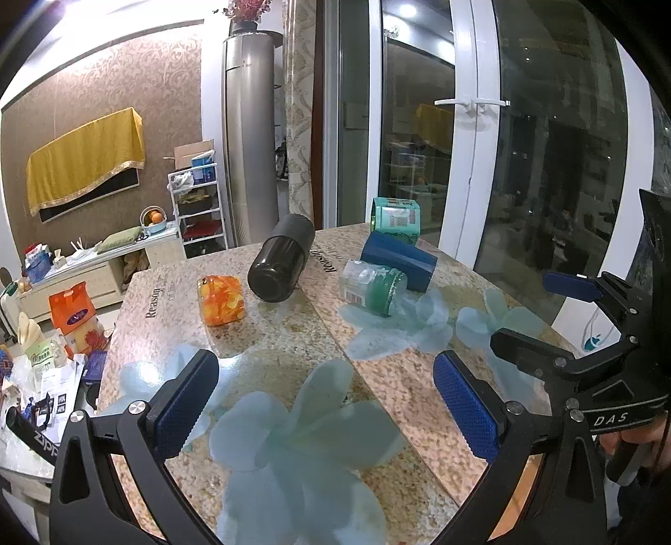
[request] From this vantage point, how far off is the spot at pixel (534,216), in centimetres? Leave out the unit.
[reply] 59.6
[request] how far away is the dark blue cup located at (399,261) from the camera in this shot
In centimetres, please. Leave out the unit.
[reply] 38.1
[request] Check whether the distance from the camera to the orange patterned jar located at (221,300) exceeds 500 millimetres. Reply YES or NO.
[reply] NO
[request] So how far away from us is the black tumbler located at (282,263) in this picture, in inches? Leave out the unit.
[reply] 14.1
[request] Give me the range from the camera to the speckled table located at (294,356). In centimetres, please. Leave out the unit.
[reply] 28.8
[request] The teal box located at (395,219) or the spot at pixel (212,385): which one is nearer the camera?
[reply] spot at pixel (212,385)
